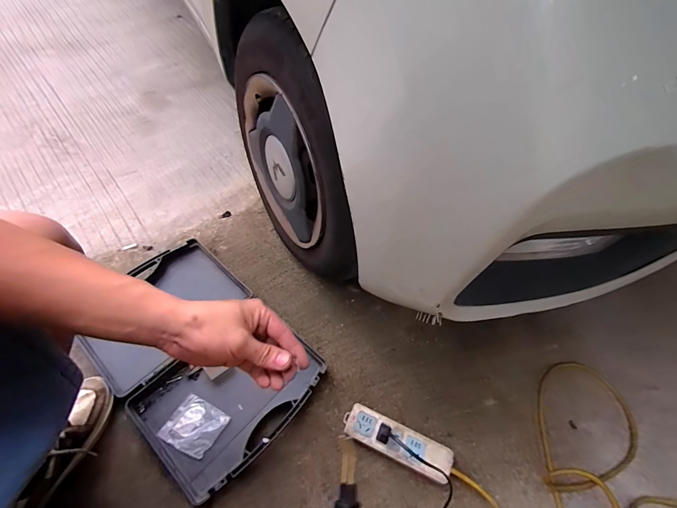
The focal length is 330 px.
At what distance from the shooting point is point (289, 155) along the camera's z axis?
56.6 centimetres

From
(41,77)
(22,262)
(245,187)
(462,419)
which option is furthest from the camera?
(41,77)

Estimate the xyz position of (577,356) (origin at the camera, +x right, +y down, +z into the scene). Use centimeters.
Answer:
(52.5, 22.4, 71.7)

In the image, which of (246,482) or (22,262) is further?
(246,482)

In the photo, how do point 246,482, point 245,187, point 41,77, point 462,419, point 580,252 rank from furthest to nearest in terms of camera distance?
point 41,77
point 245,187
point 462,419
point 246,482
point 580,252

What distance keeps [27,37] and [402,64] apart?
1781 mm

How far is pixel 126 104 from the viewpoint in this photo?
1.149 meters

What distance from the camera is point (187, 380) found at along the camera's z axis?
2.038 ft

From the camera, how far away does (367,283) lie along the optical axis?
477 mm

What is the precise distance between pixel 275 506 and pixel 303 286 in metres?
0.413

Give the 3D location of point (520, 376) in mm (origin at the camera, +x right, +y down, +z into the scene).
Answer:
(382, 257, 686)

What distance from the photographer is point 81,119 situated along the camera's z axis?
3.572ft

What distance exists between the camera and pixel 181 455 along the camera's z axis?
55.1cm

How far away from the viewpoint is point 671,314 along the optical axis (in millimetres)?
822

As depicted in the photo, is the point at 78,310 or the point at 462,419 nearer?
the point at 78,310

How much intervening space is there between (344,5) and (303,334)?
578mm

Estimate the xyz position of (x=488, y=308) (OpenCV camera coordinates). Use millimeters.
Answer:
(203, 73, 441)

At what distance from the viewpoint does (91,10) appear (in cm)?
144.1

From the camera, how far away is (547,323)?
2.458ft

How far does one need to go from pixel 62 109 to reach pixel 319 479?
4.554 feet

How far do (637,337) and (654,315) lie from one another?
0.103 metres

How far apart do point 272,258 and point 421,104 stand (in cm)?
54.2

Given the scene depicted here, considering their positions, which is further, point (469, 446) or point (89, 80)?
point (89, 80)
